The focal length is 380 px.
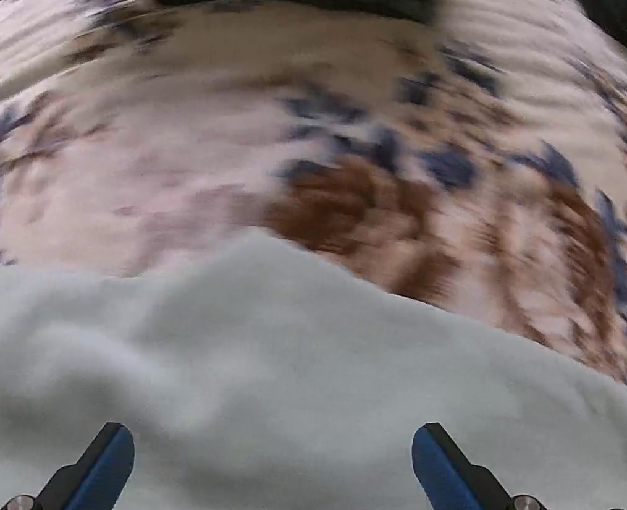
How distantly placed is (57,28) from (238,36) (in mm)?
256

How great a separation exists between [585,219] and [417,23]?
0.244 meters

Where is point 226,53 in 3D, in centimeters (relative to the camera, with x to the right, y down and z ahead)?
(-7.0, -18.1, 29.0)

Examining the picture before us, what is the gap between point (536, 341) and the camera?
0.227 m

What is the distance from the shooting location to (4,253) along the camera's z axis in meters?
0.230

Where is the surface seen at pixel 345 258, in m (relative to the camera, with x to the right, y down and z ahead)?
(0.020, 0.002, 0.241)

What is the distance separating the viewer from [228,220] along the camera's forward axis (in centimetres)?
24.1

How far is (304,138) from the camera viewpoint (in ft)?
0.876

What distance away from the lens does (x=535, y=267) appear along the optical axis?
246 mm

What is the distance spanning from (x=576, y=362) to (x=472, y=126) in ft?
0.660

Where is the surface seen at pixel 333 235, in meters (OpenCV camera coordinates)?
(0.013, -0.013, 0.246)

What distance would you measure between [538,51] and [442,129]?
0.221 meters

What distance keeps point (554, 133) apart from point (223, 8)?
13.24 inches

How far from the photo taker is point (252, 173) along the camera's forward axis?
25.4 centimetres

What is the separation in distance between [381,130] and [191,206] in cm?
15.2

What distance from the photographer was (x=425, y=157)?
27.1 cm

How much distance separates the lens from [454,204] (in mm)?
259

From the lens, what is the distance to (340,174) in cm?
26.0
